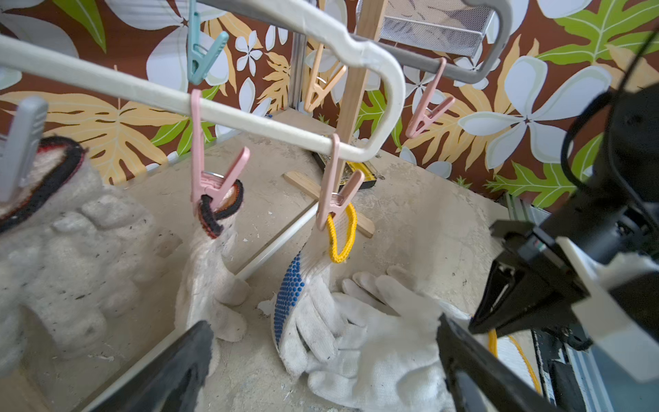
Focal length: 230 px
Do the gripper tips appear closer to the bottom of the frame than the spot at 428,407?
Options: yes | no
no
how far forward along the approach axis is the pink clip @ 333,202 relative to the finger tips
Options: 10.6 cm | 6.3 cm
10.6 cm
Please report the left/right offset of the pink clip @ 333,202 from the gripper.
right: 0.5 cm
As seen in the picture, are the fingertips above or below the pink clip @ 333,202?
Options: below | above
below
